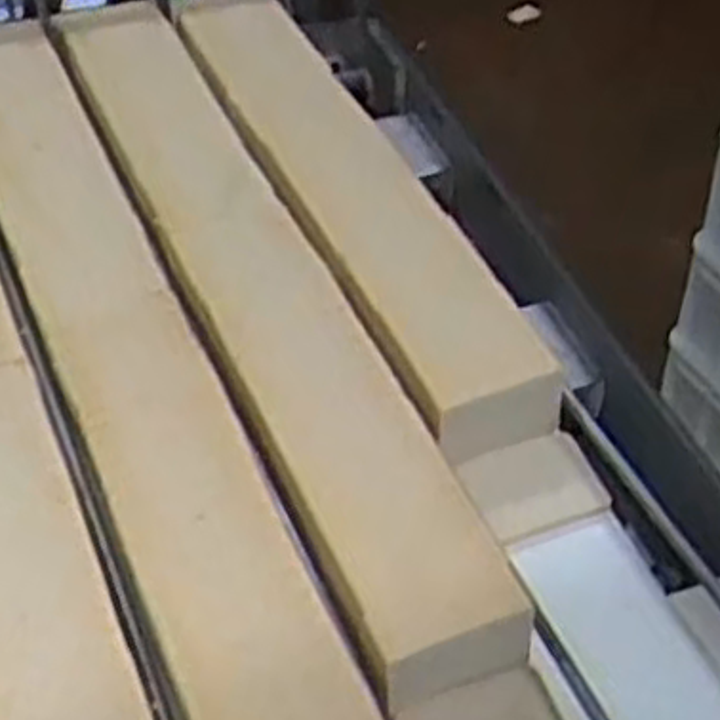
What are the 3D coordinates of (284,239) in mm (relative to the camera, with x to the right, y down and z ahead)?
(-45, -72, 758)

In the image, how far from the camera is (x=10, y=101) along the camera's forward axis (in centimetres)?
85.4

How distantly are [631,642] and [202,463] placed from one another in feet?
0.793

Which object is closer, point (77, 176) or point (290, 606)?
point (290, 606)

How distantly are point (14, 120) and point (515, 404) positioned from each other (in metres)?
0.383

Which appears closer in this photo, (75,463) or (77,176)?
(75,463)

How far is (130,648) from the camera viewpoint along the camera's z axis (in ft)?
1.852

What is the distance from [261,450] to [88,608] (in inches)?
5.05

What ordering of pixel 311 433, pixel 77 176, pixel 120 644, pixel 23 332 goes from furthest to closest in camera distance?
pixel 77 176 > pixel 23 332 > pixel 311 433 > pixel 120 644

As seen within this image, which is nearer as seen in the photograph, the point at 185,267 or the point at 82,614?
the point at 82,614

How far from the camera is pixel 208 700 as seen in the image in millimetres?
551

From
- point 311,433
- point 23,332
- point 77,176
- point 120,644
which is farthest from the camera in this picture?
point 77,176

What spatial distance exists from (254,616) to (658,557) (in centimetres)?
23.2

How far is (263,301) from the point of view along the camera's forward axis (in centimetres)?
71.9

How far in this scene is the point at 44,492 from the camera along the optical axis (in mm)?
628

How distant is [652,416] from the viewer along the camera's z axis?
80.4cm

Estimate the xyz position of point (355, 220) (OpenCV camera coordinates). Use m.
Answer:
(-0.003, -0.083, 0.748)

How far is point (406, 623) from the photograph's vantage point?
0.562 meters

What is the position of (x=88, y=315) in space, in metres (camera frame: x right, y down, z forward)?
(-0.152, -0.025, 0.716)

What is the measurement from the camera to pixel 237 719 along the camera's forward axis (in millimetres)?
543

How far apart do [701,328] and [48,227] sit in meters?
0.845

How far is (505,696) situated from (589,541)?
11.7cm

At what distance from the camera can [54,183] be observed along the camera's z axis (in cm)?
78.9
